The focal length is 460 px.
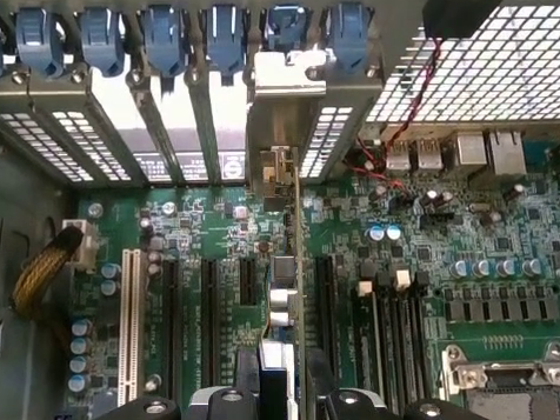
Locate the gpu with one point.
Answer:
(284, 275)

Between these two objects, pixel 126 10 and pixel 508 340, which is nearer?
pixel 126 10

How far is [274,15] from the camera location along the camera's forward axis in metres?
0.153

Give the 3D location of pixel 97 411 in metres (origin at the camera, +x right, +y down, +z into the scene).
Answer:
(-0.093, 0.102, 0.225)

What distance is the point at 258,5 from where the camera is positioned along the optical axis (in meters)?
0.146

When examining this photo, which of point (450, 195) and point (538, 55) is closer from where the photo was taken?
point (538, 55)

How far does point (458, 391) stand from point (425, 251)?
0.075 meters

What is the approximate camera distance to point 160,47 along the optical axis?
0.148 meters

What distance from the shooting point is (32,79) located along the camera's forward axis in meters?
0.154

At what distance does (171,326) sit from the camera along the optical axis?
0.789 ft

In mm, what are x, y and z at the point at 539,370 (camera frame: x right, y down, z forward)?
(136, 84, 250)

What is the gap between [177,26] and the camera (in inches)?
5.80

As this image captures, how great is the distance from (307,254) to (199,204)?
0.067 m

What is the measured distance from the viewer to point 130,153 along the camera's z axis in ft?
0.699

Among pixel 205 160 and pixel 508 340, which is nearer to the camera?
pixel 205 160

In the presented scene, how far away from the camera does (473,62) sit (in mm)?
190

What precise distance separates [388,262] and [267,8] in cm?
15.9

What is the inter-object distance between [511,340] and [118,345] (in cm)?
20.9
